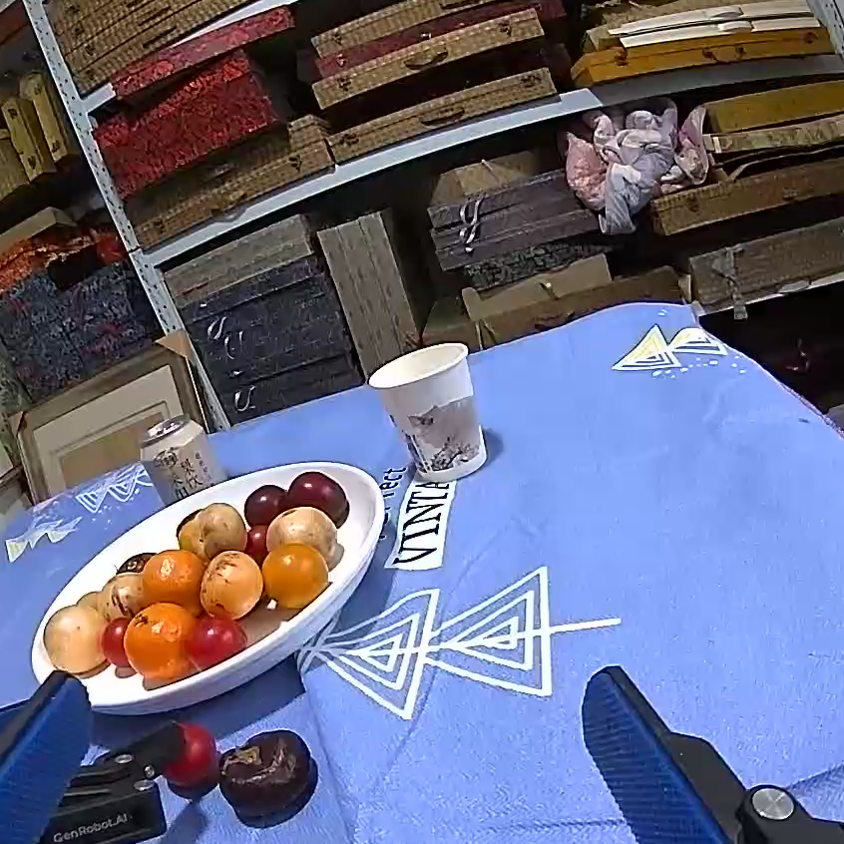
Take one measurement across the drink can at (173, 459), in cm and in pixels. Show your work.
Real size ≈ 6.1 cm
Endpoints: (147, 470), (210, 444)
Size in pixels = √((210 − 147)² + (470 − 444)²) = 68 px
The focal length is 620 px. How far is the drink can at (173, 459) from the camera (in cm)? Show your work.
Depth = focal length × real size ÷ size in pixels = 620 × 6.1 ÷ 68 = 55.6 cm
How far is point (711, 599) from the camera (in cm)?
23.5
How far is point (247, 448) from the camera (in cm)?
66.0
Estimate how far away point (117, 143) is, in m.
1.198
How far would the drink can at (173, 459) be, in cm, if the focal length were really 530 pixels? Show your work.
Depth = focal length × real size ÷ size in pixels = 530 × 6.1 ÷ 68 = 47.5 cm
